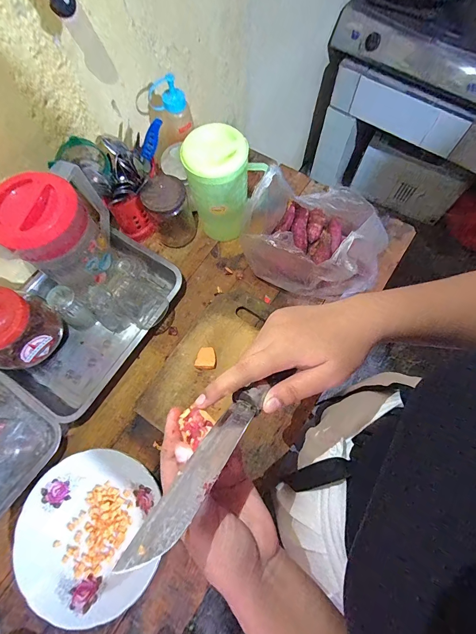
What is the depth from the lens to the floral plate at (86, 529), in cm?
48.7
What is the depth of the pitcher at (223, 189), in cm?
58.2
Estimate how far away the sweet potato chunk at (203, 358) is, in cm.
57.1
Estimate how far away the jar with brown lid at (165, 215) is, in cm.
62.7
